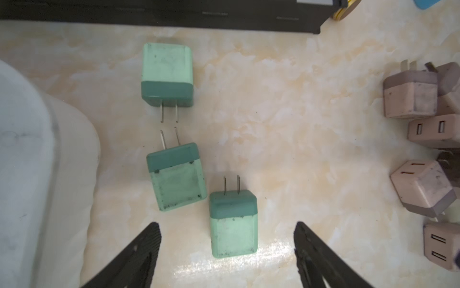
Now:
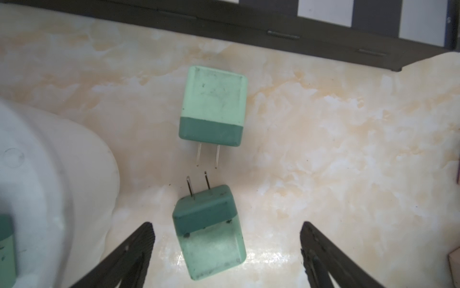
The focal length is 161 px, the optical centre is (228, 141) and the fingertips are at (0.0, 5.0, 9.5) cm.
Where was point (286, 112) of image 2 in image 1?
[233, 76]
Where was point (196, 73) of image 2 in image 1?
[148, 48]
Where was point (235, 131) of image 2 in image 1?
[186, 87]
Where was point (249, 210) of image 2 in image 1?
[214, 159]
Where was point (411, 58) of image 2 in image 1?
[319, 19]
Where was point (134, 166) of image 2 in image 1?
[112, 134]
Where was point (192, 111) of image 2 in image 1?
[149, 75]
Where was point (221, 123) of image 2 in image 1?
[173, 82]
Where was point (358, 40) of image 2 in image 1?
[272, 9]
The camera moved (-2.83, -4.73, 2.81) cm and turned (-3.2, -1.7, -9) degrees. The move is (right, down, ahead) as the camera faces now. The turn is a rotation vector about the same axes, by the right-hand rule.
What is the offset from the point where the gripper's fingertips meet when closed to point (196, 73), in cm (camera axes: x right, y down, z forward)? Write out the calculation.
Match in image 1: (148, 48)
Lens distortion: small, but non-square pixels can throw off triangulation
Estimated depth ≈ 9.9 cm
Right of the camera ≈ -2.0 cm
Down from the camera ≈ -3.9 cm
From the fingertips = (right, down, depth) − fingertips = (-2.0, -3.9, 9.9) − (0.0, 5.0, 9.5) = (-2.0, -8.9, 0.4) cm
Between the fingers? no
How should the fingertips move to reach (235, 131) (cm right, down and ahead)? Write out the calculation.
Match in image 1: (186, 87)
Lens distortion: small, but non-square pixels can throw off triangulation
Estimated depth ≈ 10.3 cm
Right of the camera = (x − centre x) × depth / focal length = (235 − 228) × 10.3 / 161 = 0.4 cm
Down from the camera = (y − centre y) × depth / focal length = (131 − 141) × 10.3 / 161 = -0.6 cm
From the fingertips = (right, down, depth) − fingertips = (0.4, -0.6, 10.3) − (0.0, 5.0, 9.5) = (0.4, -5.6, 0.8) cm
Between the fingers? no
